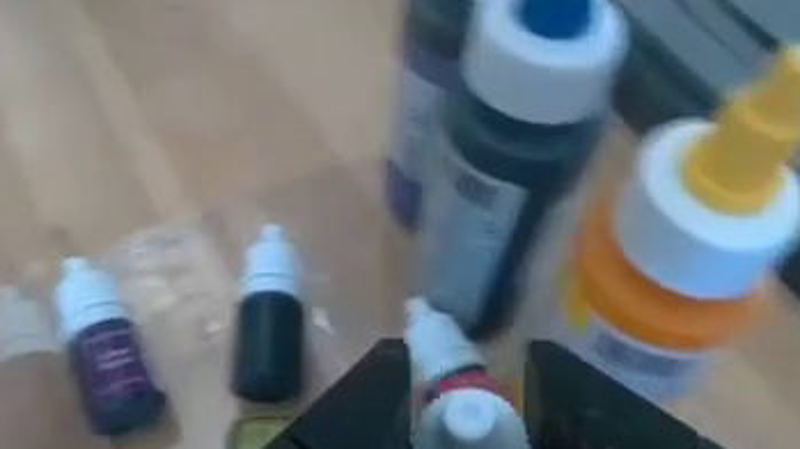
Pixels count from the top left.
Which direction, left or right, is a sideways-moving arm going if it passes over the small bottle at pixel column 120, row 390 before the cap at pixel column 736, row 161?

right

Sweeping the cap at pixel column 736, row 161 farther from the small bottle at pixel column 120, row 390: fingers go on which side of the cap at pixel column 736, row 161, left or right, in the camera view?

left

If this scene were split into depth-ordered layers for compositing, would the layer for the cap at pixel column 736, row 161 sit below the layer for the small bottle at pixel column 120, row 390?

no

